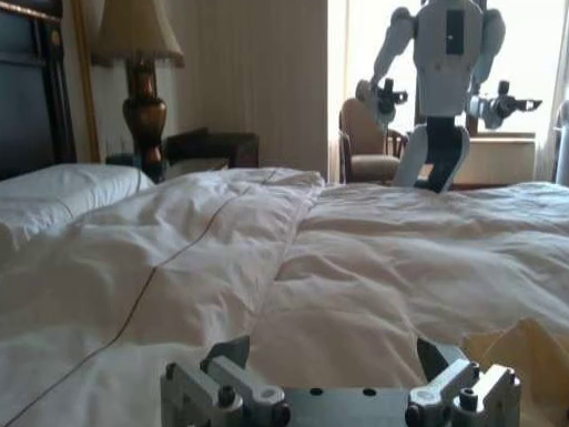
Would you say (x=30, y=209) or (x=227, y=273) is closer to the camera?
(x=227, y=273)

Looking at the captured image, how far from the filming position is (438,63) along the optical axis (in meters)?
1.563

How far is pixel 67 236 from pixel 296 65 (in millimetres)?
2736

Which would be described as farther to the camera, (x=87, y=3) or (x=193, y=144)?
(x=193, y=144)

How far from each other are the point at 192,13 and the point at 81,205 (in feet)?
7.929

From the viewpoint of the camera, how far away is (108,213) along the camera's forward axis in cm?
89.1

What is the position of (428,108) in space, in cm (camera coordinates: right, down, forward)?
(67.5, -36.8, 163.5)

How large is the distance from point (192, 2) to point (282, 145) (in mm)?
1161

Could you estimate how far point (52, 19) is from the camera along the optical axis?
1599 millimetres

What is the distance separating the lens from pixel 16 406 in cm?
39.2

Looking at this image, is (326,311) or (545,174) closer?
(326,311)

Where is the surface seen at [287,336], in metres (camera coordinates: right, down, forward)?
(0.007, 0.141, 0.550)

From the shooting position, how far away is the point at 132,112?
192.0cm

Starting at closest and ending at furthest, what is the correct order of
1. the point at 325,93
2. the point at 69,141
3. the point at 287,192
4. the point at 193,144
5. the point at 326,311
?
the point at 326,311 < the point at 287,192 < the point at 69,141 < the point at 193,144 < the point at 325,93

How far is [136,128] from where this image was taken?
76.22 inches

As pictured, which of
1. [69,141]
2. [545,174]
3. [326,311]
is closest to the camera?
[326,311]

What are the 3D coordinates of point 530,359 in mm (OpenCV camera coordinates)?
(323, 144, 438)

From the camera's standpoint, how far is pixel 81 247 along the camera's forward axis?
2.279ft

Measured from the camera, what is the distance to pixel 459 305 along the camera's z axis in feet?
1.971

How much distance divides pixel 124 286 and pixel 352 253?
18.12 inches

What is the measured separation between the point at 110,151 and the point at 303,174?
1161mm

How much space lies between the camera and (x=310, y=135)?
10.795 feet

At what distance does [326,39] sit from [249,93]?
2.552ft
